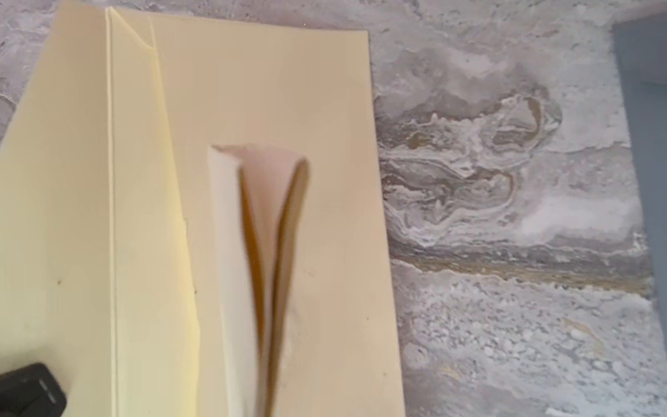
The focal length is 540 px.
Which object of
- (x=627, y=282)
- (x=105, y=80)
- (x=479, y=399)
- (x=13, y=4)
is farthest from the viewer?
(x=13, y=4)

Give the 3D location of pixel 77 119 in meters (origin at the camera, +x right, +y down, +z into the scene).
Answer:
(-0.084, -0.027, 0.161)

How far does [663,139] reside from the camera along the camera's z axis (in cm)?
20.0

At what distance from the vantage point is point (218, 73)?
0.199 m

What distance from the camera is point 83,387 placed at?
0.157 meters

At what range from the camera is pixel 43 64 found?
0.159 meters

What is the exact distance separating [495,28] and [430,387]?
0.138 m

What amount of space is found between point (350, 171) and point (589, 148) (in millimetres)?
87

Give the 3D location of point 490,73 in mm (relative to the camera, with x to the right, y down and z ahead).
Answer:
(58, -50, 217)

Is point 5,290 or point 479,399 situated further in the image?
point 479,399

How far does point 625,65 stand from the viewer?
0.658ft

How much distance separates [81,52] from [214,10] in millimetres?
106

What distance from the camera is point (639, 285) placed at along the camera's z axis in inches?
8.25

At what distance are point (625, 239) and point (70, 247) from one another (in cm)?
18.8

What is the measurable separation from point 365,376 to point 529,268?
77mm

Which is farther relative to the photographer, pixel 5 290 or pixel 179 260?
pixel 179 260

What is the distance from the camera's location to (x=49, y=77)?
0.159 meters

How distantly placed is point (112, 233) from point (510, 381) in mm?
160

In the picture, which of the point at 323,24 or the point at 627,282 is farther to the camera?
the point at 323,24

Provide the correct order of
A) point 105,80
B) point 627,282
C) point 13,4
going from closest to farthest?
1. point 105,80
2. point 627,282
3. point 13,4

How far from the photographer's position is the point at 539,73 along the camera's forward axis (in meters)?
0.211

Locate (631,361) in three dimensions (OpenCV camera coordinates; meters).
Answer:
(0.100, 0.048, 0.214)

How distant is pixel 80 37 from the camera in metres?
0.166
